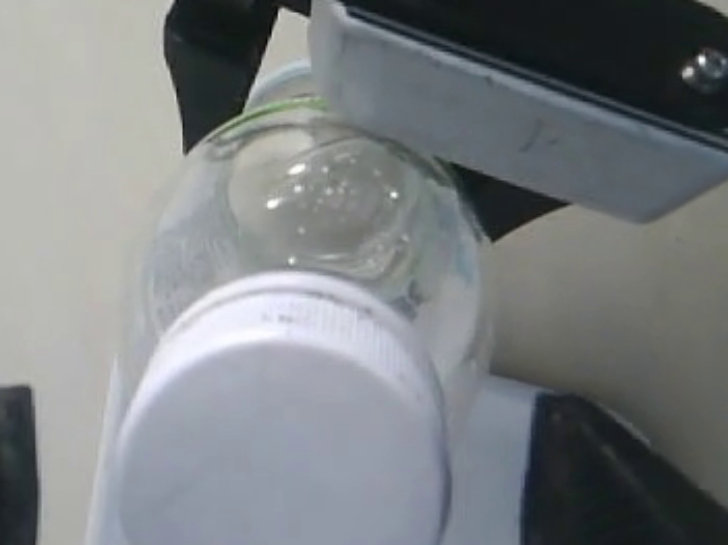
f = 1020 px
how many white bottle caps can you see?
There is one white bottle cap.
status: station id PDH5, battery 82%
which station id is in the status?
PDH5
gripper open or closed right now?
Open, fingers apart
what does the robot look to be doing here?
It seems to be lining up to grab or twist the lid of a clear container.
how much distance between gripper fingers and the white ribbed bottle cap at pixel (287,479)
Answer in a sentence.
The gap is 1cm.
